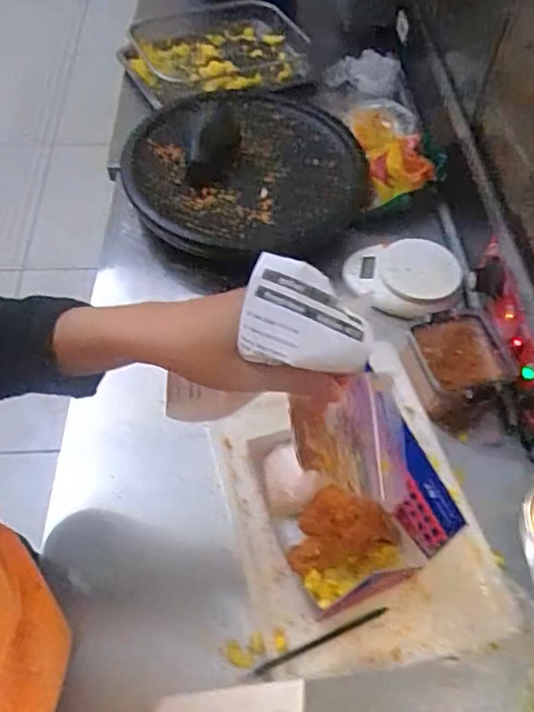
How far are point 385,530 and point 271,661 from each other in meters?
0.159

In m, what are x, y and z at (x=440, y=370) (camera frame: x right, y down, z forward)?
(0.197, 0.017, 0.688)

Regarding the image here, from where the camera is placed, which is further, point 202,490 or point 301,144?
point 301,144

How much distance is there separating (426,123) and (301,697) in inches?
34.84

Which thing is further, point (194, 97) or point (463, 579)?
point (194, 97)

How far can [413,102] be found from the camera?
3.375ft

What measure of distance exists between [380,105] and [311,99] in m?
0.122

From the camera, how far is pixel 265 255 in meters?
0.322

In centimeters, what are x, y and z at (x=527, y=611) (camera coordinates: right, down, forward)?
(24.3, 23.9, 56.9)

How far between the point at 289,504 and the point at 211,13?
1.012m

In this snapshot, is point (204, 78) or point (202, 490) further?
point (204, 78)

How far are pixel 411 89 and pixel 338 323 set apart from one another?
855 millimetres

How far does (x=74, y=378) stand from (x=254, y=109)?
0.688 meters

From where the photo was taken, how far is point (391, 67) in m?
1.036

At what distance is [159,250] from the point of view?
2.777 ft

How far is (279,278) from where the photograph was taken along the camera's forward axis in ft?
1.046

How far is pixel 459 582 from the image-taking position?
594mm

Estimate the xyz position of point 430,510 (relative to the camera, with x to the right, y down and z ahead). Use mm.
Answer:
(134, 126, 499)

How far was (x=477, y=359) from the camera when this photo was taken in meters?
0.692

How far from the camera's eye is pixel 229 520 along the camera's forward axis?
0.643 m

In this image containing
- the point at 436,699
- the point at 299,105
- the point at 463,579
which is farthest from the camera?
the point at 299,105

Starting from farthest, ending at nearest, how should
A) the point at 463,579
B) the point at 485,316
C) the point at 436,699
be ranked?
the point at 485,316 > the point at 463,579 > the point at 436,699

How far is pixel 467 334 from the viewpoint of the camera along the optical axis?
0.710m
